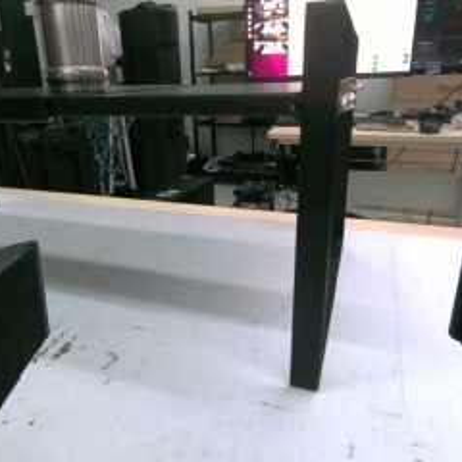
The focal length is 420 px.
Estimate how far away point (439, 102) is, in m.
2.126
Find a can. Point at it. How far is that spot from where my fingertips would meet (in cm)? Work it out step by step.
Where the fingertips would meet: pixel (242, 254), depth: about 11.2 cm
Can: pixel (72, 43), depth: about 26.7 cm
Forward = object depth - fingertip depth = 26.7 - 11.2 = 15.5 cm
Right of the fingertips: about -9.7 cm
Down from the fingertips: about -12.6 cm
Distance = sqrt(forward^2 + right^2 + down^2) = sqrt(15.5^2 + (-9.7)^2 + (-12.6)^2) = 22.2 cm
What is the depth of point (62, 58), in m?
0.270
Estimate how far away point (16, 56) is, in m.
2.180
